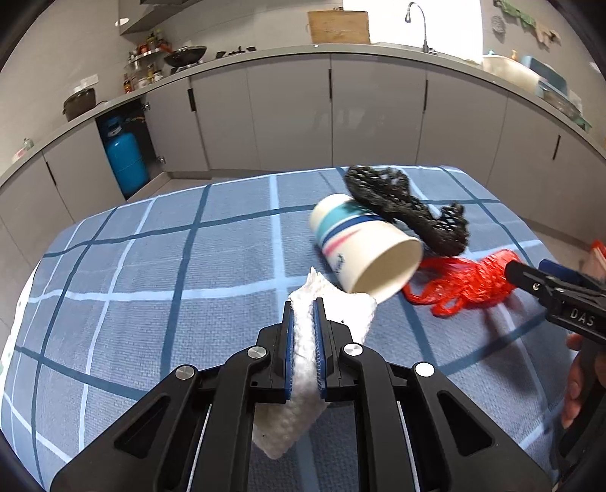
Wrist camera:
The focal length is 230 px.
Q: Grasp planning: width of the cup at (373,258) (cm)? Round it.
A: 6 centimetres
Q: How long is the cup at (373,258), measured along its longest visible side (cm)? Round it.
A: 10 centimetres
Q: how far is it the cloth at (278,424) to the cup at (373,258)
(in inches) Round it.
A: 4 inches
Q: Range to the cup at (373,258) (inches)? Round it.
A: 6 inches
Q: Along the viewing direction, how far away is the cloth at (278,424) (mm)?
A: 74 millimetres
